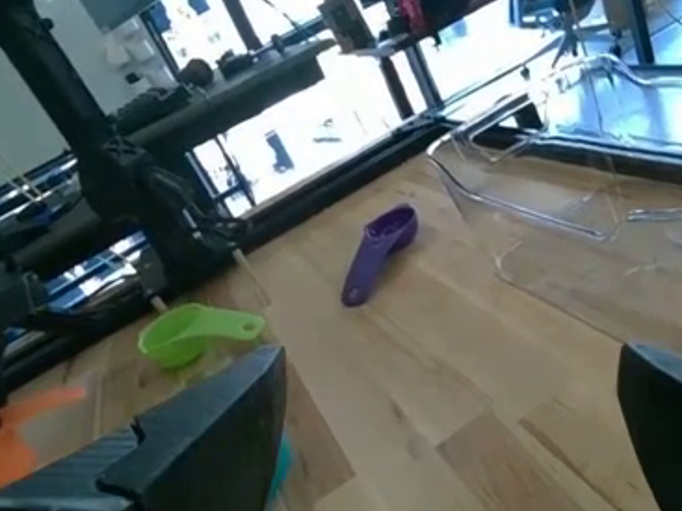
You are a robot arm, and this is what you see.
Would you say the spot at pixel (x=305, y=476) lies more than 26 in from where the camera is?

no

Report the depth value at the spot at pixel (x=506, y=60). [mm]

It's roughly 3470 mm from the lens.

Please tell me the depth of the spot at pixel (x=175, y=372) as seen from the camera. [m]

0.566 m from the camera.

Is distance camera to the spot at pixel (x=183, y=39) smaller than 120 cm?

no

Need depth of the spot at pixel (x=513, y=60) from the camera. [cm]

I'd estimate 347.9 cm.

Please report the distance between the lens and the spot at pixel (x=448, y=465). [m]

Depth: 0.319 m.

